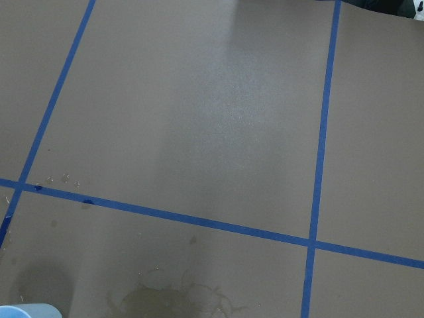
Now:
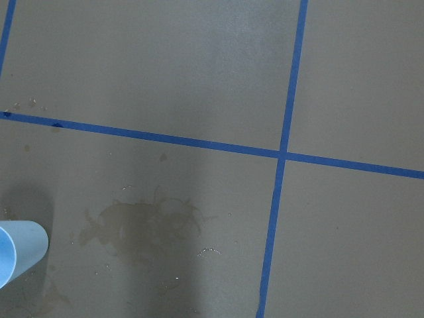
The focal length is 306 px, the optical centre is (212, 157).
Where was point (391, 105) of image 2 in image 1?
out of view
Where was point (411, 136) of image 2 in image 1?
out of view
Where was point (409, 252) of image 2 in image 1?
out of view
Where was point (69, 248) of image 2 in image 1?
out of view
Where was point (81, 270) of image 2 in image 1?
out of view
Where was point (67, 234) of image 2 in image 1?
out of view
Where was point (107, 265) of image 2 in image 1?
out of view
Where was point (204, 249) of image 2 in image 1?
out of view
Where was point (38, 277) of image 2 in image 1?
out of view
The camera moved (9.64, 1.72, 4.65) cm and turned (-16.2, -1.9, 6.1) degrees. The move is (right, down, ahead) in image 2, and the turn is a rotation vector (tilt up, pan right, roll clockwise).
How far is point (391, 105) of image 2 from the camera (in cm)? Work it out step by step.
In image 1: out of view, so can't triangulate
Estimated depth ≈ 36.2 cm
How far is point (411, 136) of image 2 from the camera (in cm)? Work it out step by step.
In image 1: out of view, so can't triangulate
Estimated depth ≈ 36.2 cm
